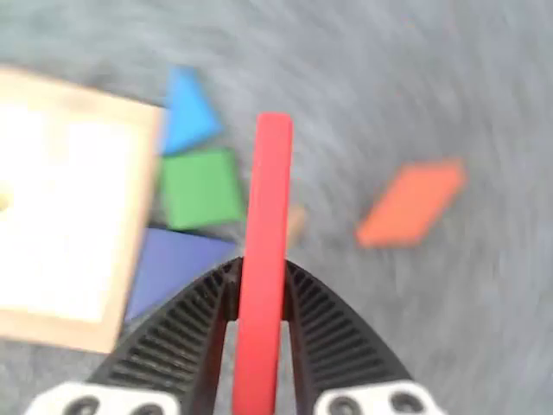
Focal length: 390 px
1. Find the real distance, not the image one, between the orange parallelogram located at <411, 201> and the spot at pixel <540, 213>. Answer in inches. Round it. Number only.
4
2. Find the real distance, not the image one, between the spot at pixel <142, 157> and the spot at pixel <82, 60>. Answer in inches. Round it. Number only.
2
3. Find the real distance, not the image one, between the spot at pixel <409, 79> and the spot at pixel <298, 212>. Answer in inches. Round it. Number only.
4
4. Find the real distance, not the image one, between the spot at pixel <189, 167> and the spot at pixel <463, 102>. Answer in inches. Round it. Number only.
6
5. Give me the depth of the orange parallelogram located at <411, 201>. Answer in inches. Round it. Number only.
9
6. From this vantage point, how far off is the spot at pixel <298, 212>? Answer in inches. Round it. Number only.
8
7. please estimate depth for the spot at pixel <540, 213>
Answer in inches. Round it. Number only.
10
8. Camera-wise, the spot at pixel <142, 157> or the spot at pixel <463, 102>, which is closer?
spot at pixel <142, 157>
